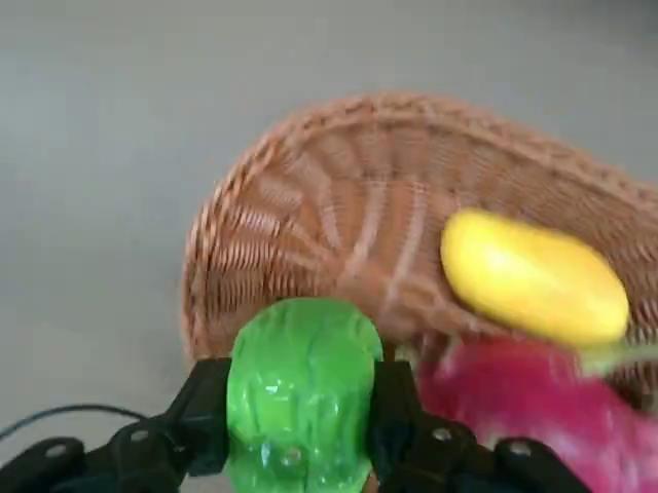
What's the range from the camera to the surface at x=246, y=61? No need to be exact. 30 cm.
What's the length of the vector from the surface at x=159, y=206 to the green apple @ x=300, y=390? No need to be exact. 23 cm.
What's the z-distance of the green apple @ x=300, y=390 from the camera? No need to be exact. 11 cm.
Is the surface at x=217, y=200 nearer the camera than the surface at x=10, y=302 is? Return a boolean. True
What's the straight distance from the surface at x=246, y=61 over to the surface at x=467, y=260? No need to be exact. 22 cm.
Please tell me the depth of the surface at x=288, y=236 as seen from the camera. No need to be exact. 28 cm.
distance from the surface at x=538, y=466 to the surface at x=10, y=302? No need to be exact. 36 cm.
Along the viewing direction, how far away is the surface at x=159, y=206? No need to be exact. 30 cm.
